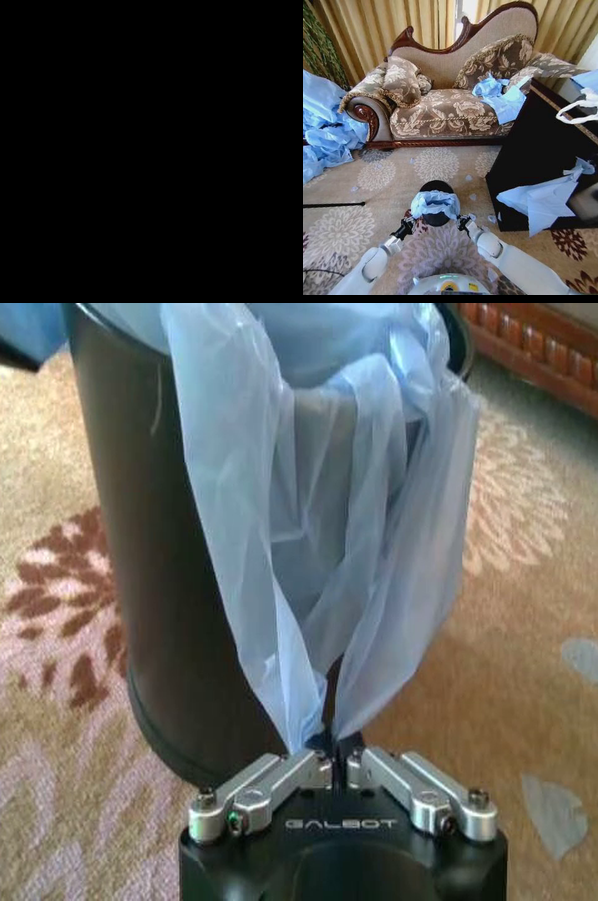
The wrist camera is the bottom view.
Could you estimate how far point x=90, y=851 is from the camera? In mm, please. 295 mm
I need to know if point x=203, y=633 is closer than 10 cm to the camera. no
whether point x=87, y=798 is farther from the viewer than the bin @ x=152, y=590 yes
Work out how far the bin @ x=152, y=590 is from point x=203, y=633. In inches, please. 1.3 in
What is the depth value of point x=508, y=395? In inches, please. 32.7 in
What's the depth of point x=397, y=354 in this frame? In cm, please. 17.2 cm
